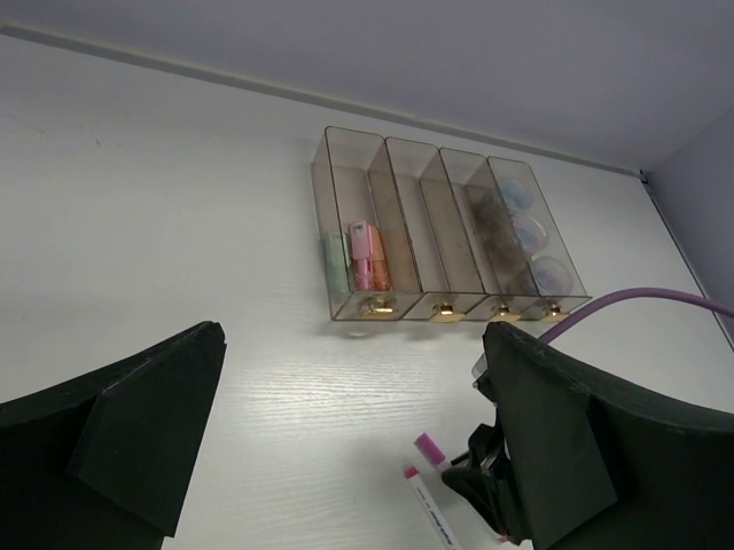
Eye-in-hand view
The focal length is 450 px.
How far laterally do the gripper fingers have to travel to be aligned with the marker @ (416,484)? right: 0.049 m
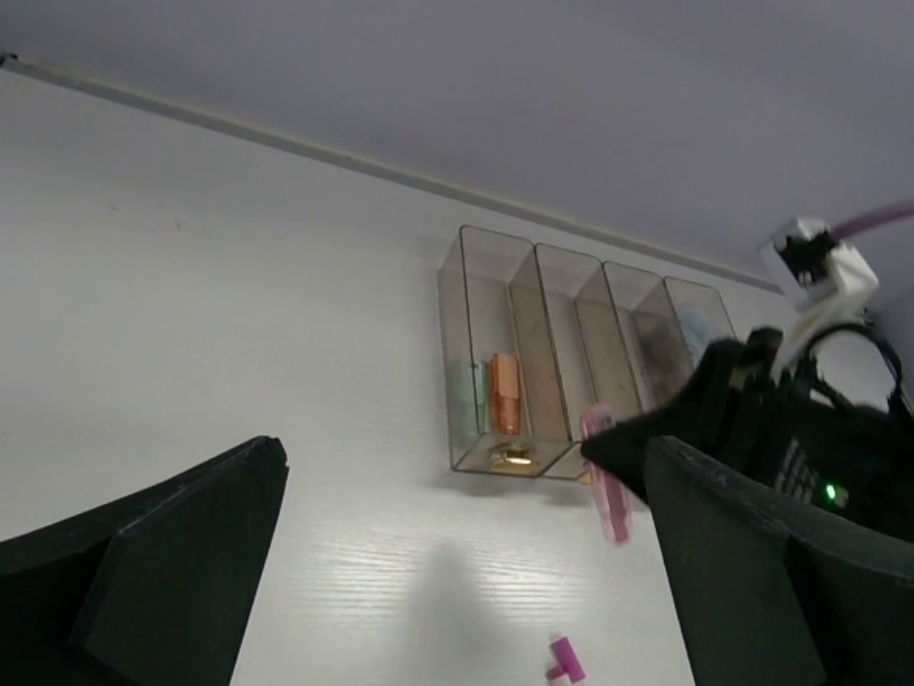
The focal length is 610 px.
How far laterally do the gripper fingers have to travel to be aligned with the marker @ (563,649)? right: 0.062 m
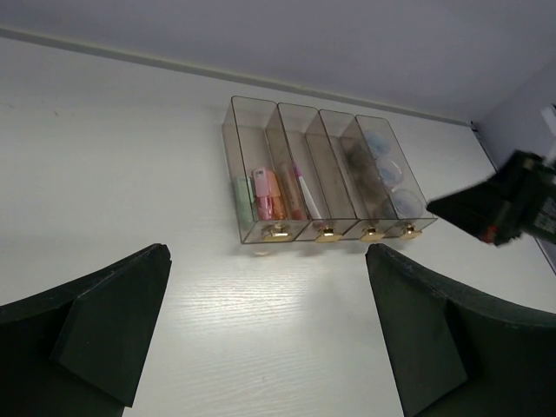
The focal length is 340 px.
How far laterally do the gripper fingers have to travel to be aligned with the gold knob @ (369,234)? right: 0.140 m
